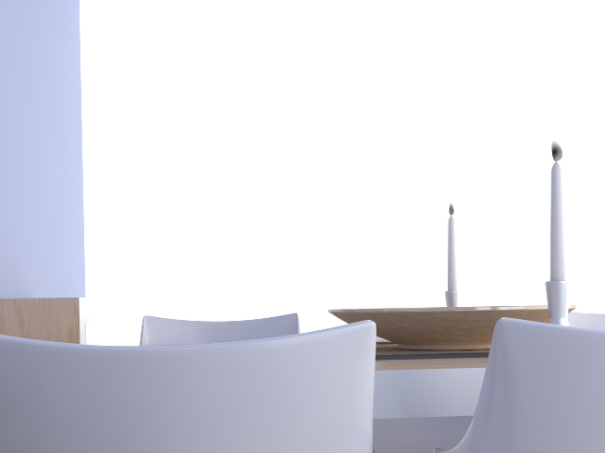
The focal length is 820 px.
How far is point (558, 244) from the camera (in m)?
1.27
